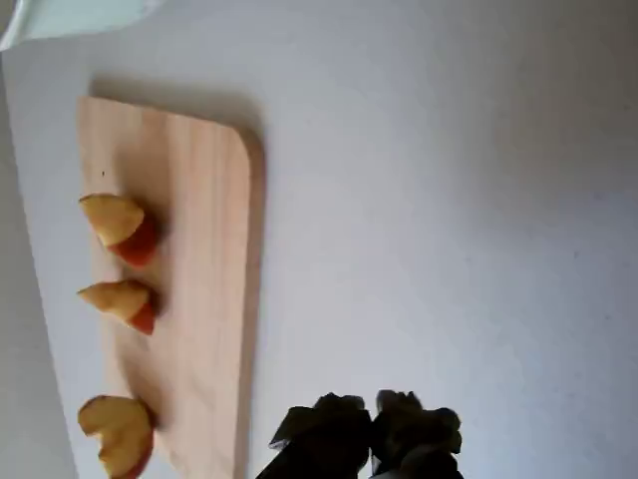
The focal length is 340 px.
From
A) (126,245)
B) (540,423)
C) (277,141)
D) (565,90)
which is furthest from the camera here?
(126,245)

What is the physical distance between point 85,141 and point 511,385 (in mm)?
264

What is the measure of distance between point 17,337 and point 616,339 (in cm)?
47.5

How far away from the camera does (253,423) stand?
0.20 m

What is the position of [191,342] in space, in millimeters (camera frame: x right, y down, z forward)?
(-58, 47, 202)

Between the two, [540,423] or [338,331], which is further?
[338,331]

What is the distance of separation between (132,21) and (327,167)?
0.14 metres

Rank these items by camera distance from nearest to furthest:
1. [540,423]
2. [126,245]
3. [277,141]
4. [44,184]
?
[540,423], [277,141], [126,245], [44,184]

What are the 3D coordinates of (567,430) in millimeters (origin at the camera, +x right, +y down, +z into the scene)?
(83, 51, 103)

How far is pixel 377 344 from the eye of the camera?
13.7 centimetres

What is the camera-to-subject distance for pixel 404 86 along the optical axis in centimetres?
10.6

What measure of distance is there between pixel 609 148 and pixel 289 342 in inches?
5.23

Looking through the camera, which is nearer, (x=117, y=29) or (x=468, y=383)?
(x=468, y=383)

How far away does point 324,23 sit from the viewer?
0.12 metres

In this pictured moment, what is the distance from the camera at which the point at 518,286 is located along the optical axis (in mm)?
101

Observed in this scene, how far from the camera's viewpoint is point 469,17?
0.301 feet

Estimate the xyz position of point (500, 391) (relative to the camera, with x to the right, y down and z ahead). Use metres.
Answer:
(0.068, 0.042, 0.113)

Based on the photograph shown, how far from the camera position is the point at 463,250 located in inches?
4.26

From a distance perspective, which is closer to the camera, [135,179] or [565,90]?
[565,90]

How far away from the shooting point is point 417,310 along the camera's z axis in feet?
0.40

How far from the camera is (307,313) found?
0.508ft

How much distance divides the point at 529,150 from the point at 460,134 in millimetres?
18
